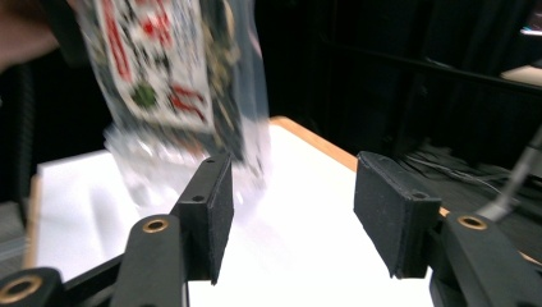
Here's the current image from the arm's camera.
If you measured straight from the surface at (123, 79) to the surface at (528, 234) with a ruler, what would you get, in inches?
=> The distance is about 70.6 in.
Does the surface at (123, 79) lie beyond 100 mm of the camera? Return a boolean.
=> true
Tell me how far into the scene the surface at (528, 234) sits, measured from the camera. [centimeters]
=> Close to 131.9 cm.
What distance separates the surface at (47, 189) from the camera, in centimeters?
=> Its depth is about 46.3 cm.
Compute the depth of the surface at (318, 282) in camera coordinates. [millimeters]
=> Looks like 334 mm.
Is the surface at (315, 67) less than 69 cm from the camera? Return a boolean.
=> false
